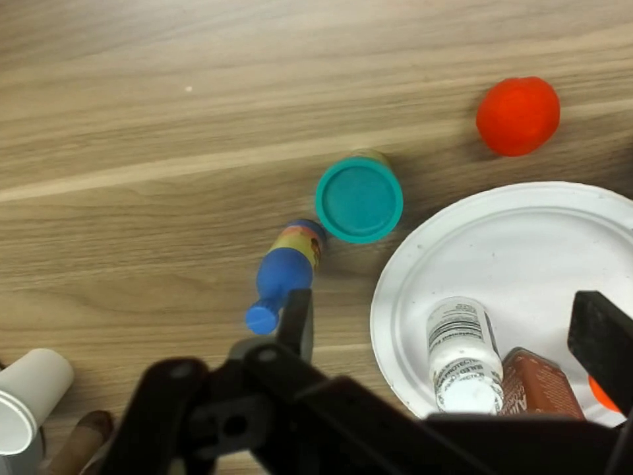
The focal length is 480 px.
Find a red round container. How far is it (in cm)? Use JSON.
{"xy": [517, 116], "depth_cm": 25.7}
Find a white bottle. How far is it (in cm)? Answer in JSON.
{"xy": [463, 346], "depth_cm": 29.9}
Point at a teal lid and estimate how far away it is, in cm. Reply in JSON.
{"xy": [359, 201], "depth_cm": 28.0}
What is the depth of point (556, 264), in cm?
33.4
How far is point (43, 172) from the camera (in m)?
0.351
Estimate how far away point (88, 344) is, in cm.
41.1
